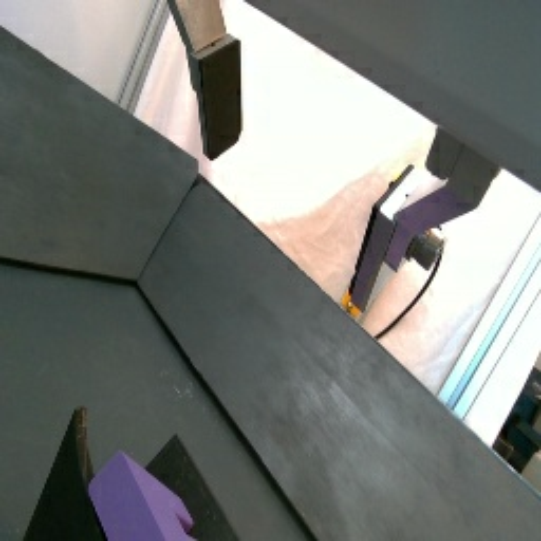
From this vantage point, how far off is pixel (493, 362)?
432 millimetres
How far into the scene is pixel (451, 79), counting from the camera?
63 millimetres
What's the camera depth reading for pixel (301, 438)?
382 millimetres
depth from camera for pixel (476, 341)
448 millimetres
How far back from the lens is pixel (463, 182)?
86 millimetres
Quick one: depth of pixel (315, 360)?
435 millimetres
From the camera, how far is pixel (96, 144)?
466 millimetres
